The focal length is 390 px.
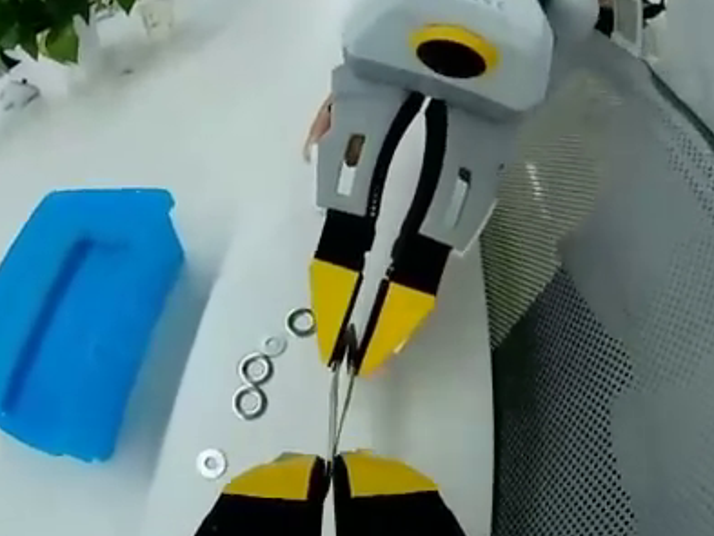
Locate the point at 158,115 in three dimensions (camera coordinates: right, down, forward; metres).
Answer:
(-0.224, -0.179, 0.375)

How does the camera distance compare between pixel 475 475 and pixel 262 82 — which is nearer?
pixel 475 475

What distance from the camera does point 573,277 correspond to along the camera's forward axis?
0.785 ft

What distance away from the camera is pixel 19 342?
185 mm

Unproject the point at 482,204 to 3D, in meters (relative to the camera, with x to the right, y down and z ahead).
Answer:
(0.052, -0.026, 0.151)

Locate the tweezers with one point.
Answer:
[333, 411]

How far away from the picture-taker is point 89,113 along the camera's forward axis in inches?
15.69

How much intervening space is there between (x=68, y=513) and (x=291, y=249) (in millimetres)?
223

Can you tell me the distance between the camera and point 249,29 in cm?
56.7

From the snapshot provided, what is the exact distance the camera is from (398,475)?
0.089 m

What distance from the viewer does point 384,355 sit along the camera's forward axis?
0.527ft

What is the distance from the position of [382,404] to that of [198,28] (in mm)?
756

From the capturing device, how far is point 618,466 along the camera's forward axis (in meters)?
0.153

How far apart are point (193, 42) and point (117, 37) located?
329 mm

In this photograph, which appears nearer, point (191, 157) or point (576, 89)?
point (576, 89)

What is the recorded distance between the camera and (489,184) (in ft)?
0.493

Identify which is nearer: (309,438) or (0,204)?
(309,438)

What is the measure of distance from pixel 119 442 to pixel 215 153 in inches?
10.09
